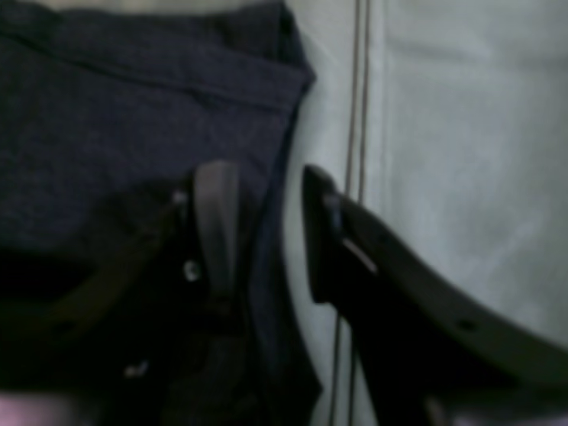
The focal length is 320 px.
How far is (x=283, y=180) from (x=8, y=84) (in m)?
0.14

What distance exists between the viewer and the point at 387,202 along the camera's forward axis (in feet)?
0.51

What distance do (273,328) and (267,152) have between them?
8.0 centimetres

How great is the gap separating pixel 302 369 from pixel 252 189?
0.08 m

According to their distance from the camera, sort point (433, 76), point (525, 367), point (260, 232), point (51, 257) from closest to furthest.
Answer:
point (525, 367)
point (51, 257)
point (260, 232)
point (433, 76)

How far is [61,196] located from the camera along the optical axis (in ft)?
0.45

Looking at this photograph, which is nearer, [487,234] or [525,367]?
[525,367]

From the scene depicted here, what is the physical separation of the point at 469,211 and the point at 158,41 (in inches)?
6.99

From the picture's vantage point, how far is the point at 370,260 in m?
0.07

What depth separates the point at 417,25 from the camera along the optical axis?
190 mm

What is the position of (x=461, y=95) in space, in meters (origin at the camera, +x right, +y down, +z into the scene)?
(0.094, -0.063, 0.177)

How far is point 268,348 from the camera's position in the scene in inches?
5.17

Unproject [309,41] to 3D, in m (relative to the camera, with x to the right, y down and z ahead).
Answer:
(0.014, -0.095, 0.181)

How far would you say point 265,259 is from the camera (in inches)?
5.59

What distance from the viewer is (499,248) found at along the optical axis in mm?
154

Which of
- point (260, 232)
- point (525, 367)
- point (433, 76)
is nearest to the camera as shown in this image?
point (525, 367)

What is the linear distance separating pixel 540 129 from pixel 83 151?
8.97 inches

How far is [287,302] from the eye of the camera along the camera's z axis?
138 millimetres

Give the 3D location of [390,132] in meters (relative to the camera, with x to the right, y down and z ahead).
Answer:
(0.053, -0.041, 0.167)

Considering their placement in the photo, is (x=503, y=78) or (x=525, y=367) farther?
(x=503, y=78)

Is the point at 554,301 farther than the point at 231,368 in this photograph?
Yes

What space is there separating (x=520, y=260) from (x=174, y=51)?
0.644 ft

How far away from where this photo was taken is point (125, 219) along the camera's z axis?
0.14m
